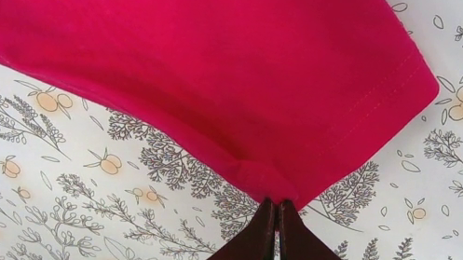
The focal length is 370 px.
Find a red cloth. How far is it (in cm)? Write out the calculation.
Position in the image: (252, 42)
Edge pixels: (14, 68), (427, 68)
Apparent span = 427 - 14 = 413 px
Real span ≈ 19.7 cm
Depth = focal length * real span / apparent span = 370 * 19.7 / 413 = 17.6 cm
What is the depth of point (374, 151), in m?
0.183
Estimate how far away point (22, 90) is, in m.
0.196
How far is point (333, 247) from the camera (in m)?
0.227
